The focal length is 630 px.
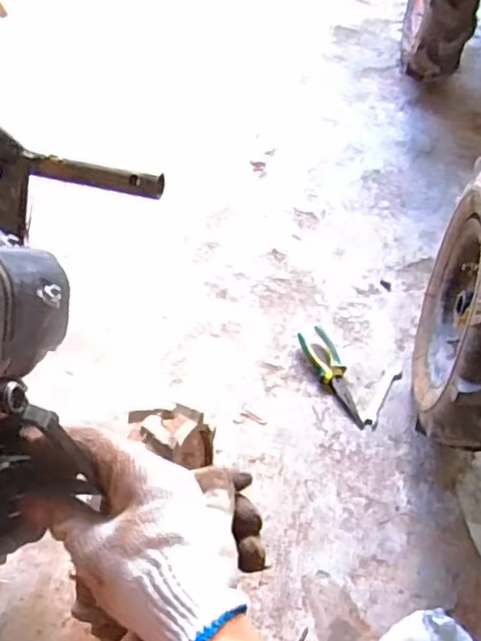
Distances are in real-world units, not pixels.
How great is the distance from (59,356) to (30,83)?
0.877 meters

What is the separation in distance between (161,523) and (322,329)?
0.973 metres

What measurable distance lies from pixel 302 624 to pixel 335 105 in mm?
1256

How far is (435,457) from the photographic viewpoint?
1.155 metres

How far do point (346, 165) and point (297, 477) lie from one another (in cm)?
80.5

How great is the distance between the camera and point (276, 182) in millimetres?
1530

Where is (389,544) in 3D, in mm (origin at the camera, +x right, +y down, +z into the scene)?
(255, 382, 1042)

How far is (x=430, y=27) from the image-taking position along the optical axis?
148.6 centimetres

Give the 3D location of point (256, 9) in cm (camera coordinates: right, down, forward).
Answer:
(4.0, -89.0, 207.1)

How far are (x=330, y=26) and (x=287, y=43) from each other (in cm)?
13.7

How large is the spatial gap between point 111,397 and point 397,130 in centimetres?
99.9

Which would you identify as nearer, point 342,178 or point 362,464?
point 362,464

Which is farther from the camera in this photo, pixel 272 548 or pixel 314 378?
pixel 314 378

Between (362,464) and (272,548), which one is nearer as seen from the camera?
(272,548)

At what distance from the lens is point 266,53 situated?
1.889 meters

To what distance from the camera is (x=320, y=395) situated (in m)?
1.204

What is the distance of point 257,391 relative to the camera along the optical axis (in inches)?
47.07

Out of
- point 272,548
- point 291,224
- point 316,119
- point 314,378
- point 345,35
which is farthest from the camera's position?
point 345,35

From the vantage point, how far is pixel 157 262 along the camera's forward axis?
4.511ft

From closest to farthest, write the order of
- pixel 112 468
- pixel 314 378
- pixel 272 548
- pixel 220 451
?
1. pixel 112 468
2. pixel 272 548
3. pixel 220 451
4. pixel 314 378

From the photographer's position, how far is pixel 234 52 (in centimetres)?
189.0

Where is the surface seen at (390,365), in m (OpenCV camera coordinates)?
(0.295, 0.095, 1.267)

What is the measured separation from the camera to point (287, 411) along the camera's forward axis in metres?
1.178
